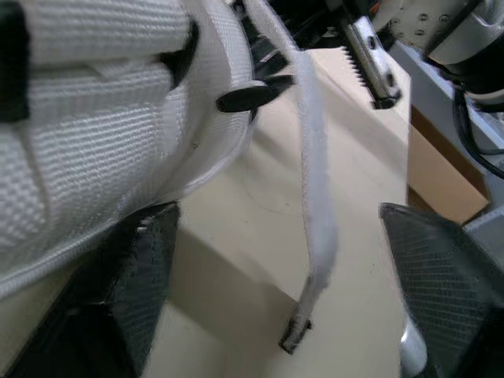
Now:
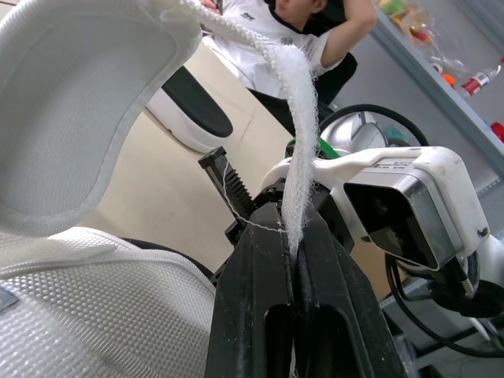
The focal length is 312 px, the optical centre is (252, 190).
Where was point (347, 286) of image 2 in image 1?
on the gripper
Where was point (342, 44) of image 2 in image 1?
out of view
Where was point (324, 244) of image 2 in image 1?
on the gripper
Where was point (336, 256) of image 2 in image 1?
on the gripper
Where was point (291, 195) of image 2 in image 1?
moved
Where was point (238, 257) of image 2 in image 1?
on the gripper
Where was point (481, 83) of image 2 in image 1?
out of view
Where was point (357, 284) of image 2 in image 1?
on the gripper
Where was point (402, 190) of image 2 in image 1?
out of view
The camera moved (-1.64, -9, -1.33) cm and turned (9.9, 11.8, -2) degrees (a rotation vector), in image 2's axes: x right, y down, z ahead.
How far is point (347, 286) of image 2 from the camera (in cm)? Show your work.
In image 1: it moves with the camera, so can't triangulate
Depth ≈ 6.2 cm
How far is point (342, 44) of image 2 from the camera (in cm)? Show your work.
In image 1: out of view, so can't triangulate
Depth ≈ 98.5 cm
